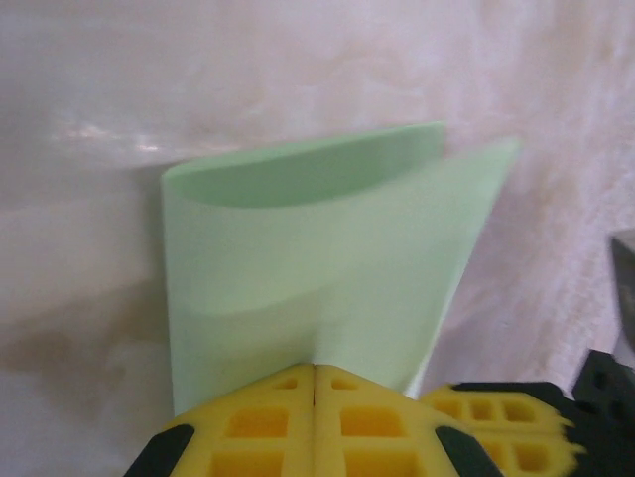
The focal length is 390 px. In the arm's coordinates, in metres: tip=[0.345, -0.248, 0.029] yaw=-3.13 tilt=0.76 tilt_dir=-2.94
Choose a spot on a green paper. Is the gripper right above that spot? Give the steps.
Green paper: at (322, 250)
Where the gripper would land: (280, 360)
Gap right in the picture ≈ 0.006 m
Gap up in the picture ≈ 0.032 m
Picture right, in the arm's axes = (cos(yaw), sin(yaw)) = (cos(-3.13), sin(-3.13)) = (-1.000, -0.012)
Picture up, in the arm's axes = (-sin(yaw), cos(yaw)) = (0.012, -1.000)
Move = gap right · picture right + gap up · picture up = 0.006 · (-1.000, -0.012) + 0.032 · (0.012, -1.000) = (-0.006, -0.032) m
New position = tip + move = (0.345, -0.248) + (-0.006, -0.032) = (0.339, -0.280) m
Length of the move = √((-0.006)² + (-0.032)²) = 0.033 m
Lined up (within 0.02 m)? 0.033 ≥ 0.02, so no
